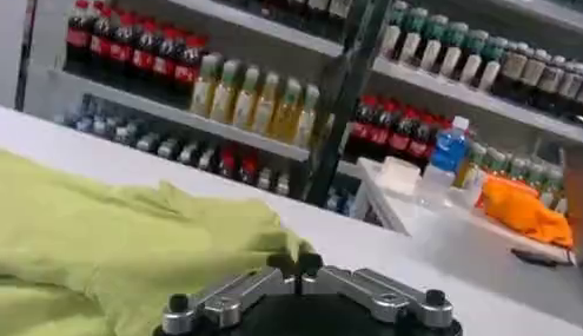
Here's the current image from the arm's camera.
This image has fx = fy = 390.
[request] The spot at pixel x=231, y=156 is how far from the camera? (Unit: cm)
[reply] 142.6 cm.
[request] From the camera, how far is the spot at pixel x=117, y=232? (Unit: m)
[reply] Approximately 0.360 m.
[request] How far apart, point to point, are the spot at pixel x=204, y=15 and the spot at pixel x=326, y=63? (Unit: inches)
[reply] roughly 20.1 in
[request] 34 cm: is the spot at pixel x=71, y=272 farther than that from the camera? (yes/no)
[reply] No
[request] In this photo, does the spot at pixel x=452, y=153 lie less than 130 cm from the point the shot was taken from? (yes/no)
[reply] Yes
